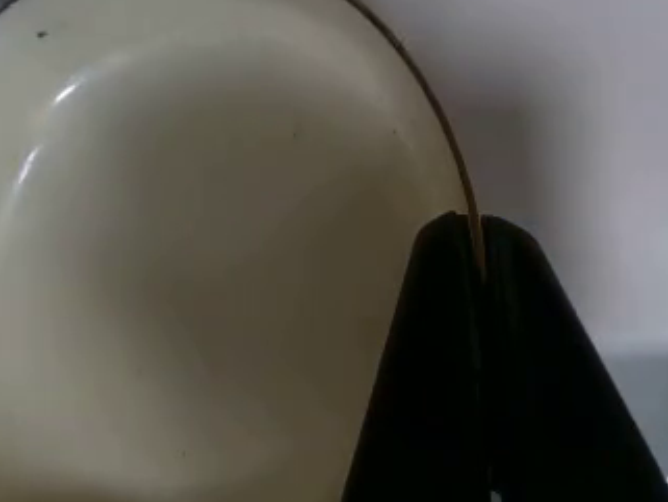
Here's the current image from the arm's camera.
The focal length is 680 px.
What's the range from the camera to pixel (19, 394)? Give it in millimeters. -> Depth: 184 mm.
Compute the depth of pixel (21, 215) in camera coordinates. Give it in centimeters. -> About 19.0 cm from the camera.
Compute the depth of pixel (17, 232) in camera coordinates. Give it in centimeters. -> Maybe 19.0 cm.
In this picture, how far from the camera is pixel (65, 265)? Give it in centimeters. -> Maybe 19.0 cm.
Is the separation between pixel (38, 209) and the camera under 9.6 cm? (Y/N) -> N.
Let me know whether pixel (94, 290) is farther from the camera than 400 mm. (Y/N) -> N.
